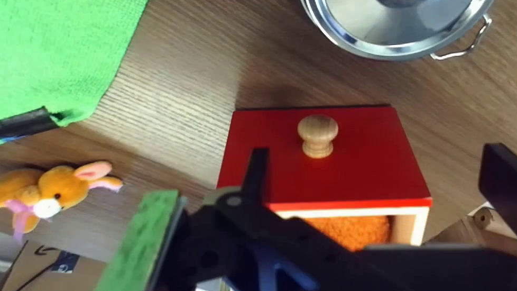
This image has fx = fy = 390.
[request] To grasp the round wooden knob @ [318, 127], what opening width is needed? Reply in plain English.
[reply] That'd be about 0.020 m.
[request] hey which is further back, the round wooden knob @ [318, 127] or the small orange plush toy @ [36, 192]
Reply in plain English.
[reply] The small orange plush toy is the more distant one.
